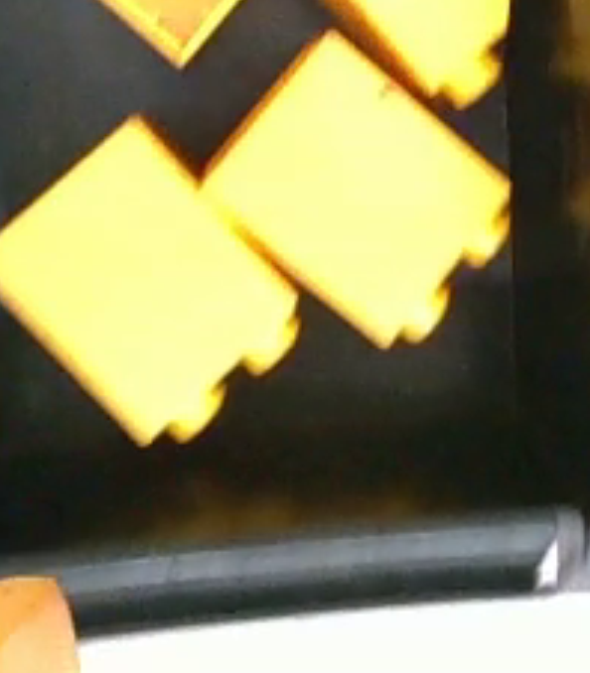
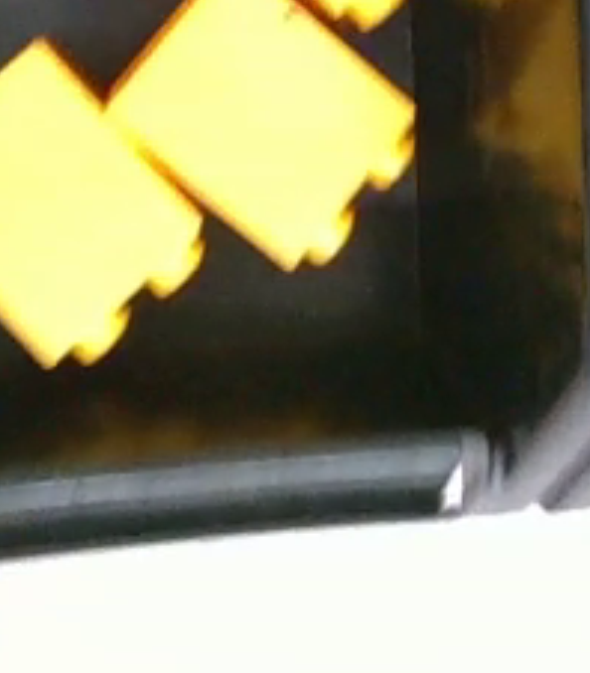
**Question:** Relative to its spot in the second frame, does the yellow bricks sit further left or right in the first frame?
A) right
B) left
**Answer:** A)

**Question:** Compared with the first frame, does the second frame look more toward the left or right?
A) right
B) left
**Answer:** A)

